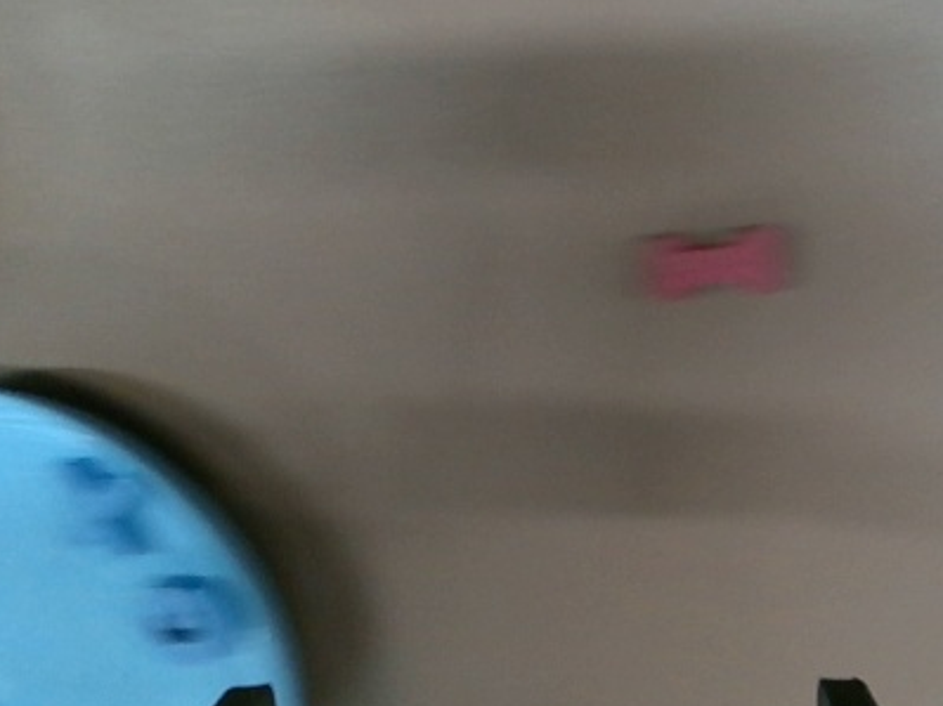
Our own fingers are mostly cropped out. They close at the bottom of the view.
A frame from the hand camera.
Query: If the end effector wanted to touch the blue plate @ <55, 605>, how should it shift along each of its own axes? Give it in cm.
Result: left by 18.7, down by 4.6, forward by 16.0
